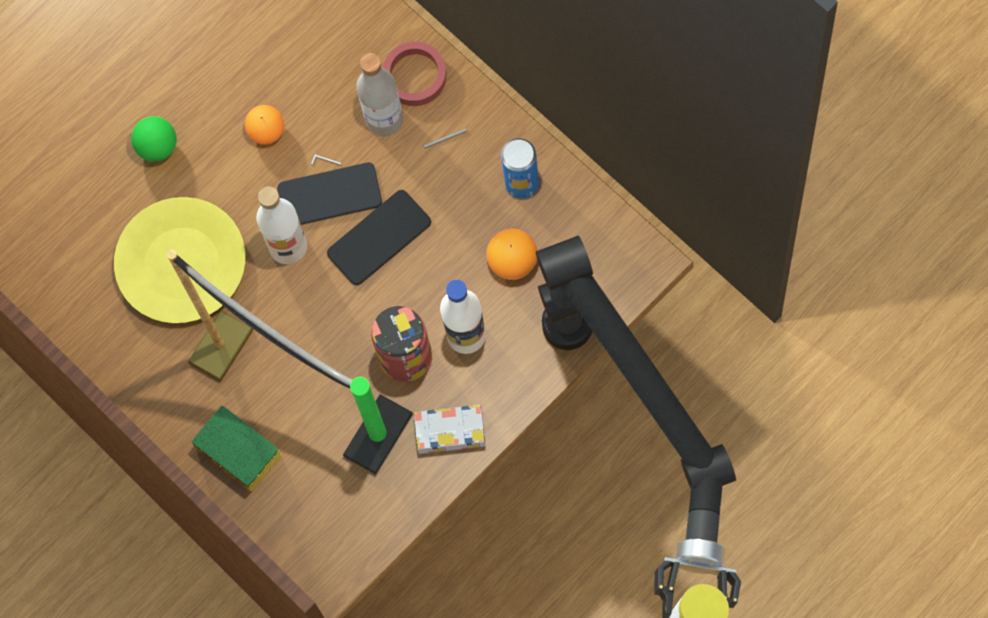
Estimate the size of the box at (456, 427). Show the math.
Real span ≈ 10.0 cm
Endpoints: (416, 432), (482, 425)
Apparent span = √((482 − 416)² + (432 − 425)²) = 66 px
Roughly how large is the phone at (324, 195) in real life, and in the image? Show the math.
Real span ≈ 13.8 cm
Endpoints: (291, 203), (378, 183)
Apparent span = √((378 − 291)² + (203 − 183)²) = 89 px
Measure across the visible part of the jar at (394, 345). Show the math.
Real span ≈ 8.0 cm
Endpoints: (375, 352), (427, 335)
Apparent span = √((427 − 375)² + (352 − 335)²) = 55 px
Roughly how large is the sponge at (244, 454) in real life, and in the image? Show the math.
Real span ≈ 12.0 cm
Endpoints: (205, 424), (267, 472)
Apparent span = √((267 − 205)² + (472 − 424)²) = 78 px
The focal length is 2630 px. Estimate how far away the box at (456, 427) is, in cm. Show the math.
Depth = focal length × real span / apparent span = 2630 × 10.0 / 66 = 398.5 cm
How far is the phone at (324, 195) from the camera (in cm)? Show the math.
Depth = focal length × real span / apparent span = 2630 × 13.8 / 89 = 407.8 cm
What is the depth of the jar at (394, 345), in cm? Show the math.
Depth = focal length × real span / apparent span = 2630 × 8.0 / 55 = 382.5 cm
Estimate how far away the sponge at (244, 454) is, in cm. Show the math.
Depth = focal length × real span / apparent span = 2630 × 12.0 / 78 = 404.6 cm
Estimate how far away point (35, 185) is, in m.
4.133
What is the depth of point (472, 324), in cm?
388.7
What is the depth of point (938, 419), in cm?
483.0
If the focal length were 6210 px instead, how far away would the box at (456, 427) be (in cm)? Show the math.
Depth = focal length × real span / apparent span = 6210 × 10.0 / 66 = 940.9 cm
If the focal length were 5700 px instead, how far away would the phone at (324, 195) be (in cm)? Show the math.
Depth = focal length × real span / apparent span = 5700 × 13.8 / 89 = 883.8 cm
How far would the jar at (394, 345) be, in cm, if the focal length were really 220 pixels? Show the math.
Depth = focal length × real span / apparent span = 220 × 8.0 / 55 = 32.0 cm
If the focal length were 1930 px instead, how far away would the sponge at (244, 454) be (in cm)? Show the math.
Depth = focal length × real span / apparent span = 1930 × 12.0 / 78 = 296.9 cm
